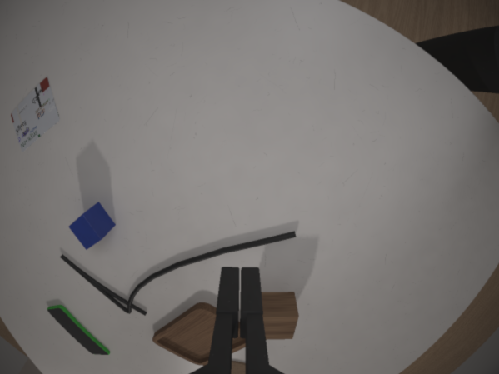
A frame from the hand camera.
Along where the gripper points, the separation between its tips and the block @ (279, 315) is 6.9 cm.
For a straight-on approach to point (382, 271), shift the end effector 16.9 cm to the right and 8.7 cm down.
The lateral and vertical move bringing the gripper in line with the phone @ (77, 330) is 30.4 cm to the left and 26.3 cm down.
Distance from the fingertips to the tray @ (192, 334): 23.7 cm.
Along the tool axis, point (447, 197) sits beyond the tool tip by 9.5 cm.
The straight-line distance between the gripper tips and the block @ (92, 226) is 16.2 cm.
